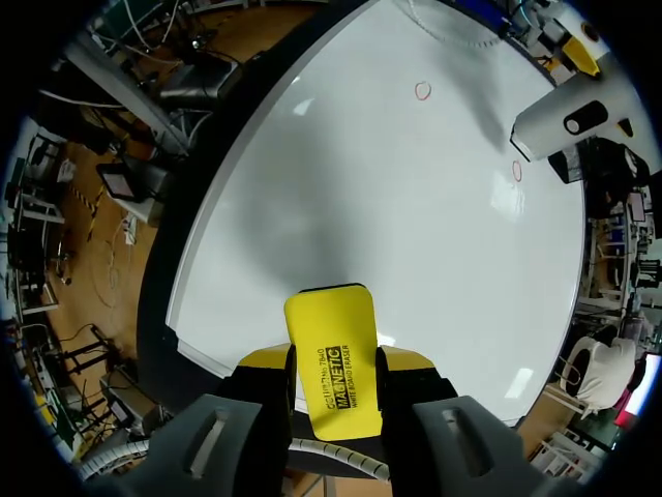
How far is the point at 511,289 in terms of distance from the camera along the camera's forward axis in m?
0.196

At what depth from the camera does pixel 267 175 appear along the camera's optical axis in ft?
0.601

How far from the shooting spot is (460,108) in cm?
19.8

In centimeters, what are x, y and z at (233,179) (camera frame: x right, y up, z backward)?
(-9.7, 6.9, -18.1)

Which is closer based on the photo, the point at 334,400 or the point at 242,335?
the point at 334,400

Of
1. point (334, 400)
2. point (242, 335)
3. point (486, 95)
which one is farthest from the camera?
point (486, 95)

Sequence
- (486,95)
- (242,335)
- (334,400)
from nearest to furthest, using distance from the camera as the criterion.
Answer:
1. (334,400)
2. (242,335)
3. (486,95)

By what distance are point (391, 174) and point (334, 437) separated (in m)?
0.219

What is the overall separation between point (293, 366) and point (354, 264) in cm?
11.0

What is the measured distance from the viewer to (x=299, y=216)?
7.24 inches

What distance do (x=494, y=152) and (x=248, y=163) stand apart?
286mm

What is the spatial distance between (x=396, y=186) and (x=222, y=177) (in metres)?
0.165

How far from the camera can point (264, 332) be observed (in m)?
0.180

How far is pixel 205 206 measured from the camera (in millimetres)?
179

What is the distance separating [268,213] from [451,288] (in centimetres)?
18.6

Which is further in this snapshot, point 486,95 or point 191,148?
point 486,95

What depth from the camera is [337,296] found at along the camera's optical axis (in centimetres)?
11.6

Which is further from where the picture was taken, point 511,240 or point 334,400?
point 511,240

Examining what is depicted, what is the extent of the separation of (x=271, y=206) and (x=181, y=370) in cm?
21.2

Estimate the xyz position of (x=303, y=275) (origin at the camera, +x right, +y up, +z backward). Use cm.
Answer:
(-2.8, -1.9, -18.3)

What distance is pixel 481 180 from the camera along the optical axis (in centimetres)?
19.6

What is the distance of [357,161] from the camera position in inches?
7.40

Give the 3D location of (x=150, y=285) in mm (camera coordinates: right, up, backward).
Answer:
(-207, -36, -176)
